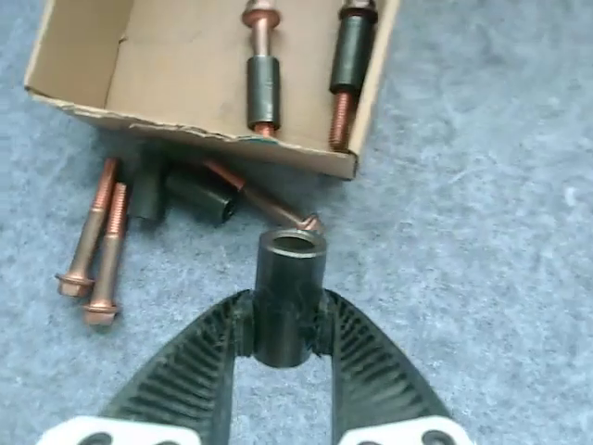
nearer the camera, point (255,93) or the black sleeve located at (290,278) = The black sleeve located at (290,278)
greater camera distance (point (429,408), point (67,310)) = Point (67,310)
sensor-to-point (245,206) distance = 22.2cm
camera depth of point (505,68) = 21.2cm
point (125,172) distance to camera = 23.2cm
